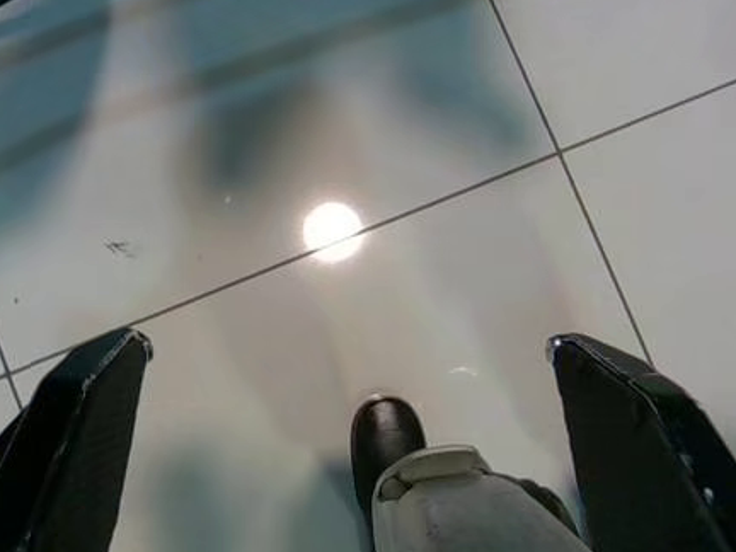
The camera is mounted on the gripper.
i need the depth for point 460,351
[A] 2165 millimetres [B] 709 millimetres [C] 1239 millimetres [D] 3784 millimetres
B
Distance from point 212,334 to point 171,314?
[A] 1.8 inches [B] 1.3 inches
A
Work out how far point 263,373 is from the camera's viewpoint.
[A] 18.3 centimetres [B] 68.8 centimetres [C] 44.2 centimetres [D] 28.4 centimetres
B
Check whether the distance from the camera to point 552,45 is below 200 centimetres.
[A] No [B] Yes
B
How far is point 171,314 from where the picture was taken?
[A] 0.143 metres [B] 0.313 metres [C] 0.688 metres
C
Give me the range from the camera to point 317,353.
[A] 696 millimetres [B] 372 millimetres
A
